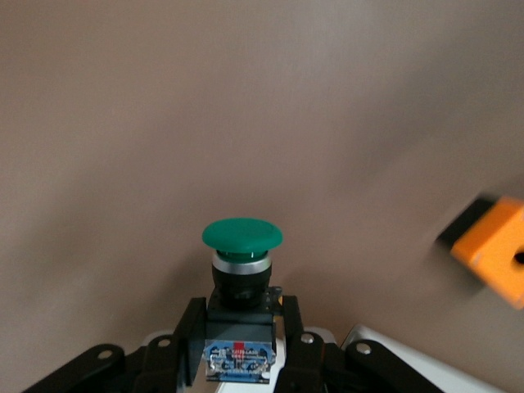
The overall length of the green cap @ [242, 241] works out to 0.038 metres.
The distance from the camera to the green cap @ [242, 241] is 0.147 metres.
